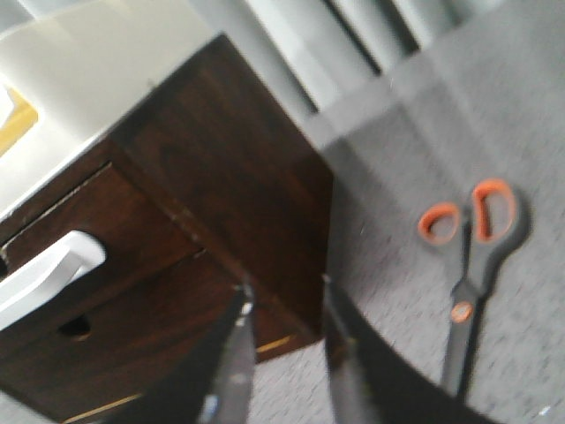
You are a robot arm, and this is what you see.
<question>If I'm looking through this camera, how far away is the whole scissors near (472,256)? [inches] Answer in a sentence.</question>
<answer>Looking through the camera, the whole scissors near (472,256) is about 10.8 inches away.</answer>
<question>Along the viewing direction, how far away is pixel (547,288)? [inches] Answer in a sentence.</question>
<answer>The depth of pixel (547,288) is 9.3 inches.</answer>
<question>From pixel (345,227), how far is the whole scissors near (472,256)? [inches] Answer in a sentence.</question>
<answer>From pixel (345,227) to the whole scissors near (472,256) it is 5.8 inches.</answer>
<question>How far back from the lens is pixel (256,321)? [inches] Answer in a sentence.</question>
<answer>The distance between the lens and pixel (256,321) is 12.3 inches.</answer>
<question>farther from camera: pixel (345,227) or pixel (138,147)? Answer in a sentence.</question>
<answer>Between pixel (345,227) and pixel (138,147), the more distant from the lens is pixel (345,227).</answer>
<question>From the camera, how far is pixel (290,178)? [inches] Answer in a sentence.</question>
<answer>The camera is separated from pixel (290,178) by 15.2 inches.</answer>
